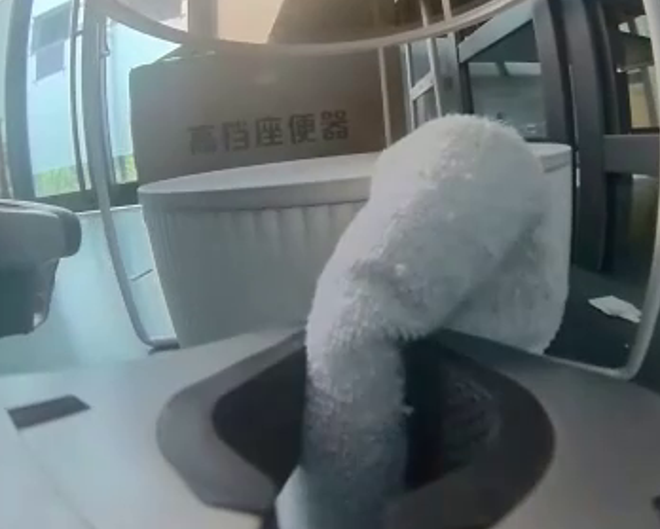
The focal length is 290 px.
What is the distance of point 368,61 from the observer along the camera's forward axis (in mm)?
590

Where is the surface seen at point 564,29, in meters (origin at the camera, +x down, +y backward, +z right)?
(-0.317, -0.239, 0.344)

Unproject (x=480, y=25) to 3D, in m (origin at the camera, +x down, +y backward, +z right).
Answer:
(-0.504, -0.425, 0.331)

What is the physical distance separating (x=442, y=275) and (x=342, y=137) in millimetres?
670

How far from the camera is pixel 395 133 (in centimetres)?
66.2

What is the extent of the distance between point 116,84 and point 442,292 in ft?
7.33

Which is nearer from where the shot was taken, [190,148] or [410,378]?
[410,378]

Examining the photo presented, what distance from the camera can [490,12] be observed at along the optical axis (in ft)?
1.03

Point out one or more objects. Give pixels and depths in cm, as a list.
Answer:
- white cloth (439, 237): 7.0 cm

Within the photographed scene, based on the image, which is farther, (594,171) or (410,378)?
(594,171)

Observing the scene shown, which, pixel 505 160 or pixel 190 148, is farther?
pixel 190 148

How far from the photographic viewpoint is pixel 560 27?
242mm

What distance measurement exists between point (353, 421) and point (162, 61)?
847mm

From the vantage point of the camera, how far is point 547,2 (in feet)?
0.76

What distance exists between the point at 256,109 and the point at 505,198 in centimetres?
70.0

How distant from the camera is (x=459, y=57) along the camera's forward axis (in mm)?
548

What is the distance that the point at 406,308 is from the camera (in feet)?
0.24

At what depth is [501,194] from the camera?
0.224 ft
